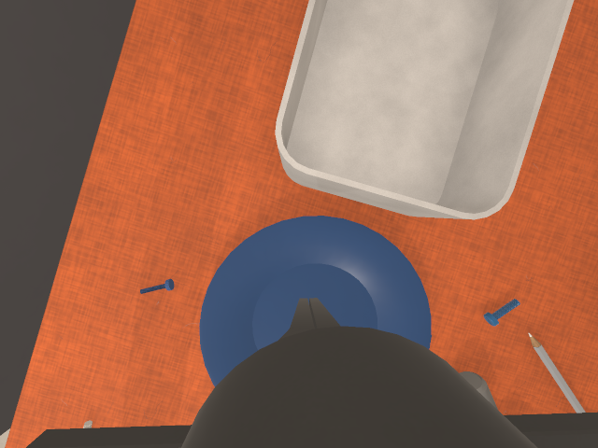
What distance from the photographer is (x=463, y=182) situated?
0.658 ft

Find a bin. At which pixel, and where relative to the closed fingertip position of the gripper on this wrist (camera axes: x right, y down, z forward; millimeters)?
(418, 100), offset (95, -155, 59)

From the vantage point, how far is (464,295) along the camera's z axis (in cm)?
23.5

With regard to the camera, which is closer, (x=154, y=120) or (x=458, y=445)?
(x=458, y=445)

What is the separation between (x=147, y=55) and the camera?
219 mm

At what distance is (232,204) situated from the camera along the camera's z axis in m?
0.227

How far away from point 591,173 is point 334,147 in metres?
0.229

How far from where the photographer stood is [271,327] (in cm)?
22.9

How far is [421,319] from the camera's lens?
0.220 metres

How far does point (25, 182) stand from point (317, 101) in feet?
1.798

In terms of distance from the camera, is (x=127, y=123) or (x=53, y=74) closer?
(x=127, y=123)

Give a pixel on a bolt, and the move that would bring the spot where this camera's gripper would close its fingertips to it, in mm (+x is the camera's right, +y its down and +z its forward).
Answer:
(166, 286), offset (-117, 2, 56)

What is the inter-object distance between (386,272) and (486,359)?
0.129 metres

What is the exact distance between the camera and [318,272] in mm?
227

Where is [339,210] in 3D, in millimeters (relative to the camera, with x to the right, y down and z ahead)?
(35, -12, 229)

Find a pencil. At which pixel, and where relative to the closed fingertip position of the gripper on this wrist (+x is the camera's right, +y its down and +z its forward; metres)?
(556,375), offset (0.223, 0.085, 0.069)

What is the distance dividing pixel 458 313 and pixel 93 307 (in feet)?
1.059

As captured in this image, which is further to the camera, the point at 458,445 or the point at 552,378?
the point at 552,378

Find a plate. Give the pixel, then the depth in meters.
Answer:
(308, 269), 0.227 meters

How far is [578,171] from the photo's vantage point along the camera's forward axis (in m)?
0.231

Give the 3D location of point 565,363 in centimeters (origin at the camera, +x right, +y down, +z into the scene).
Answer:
(24.4, 12.8, 24.0)
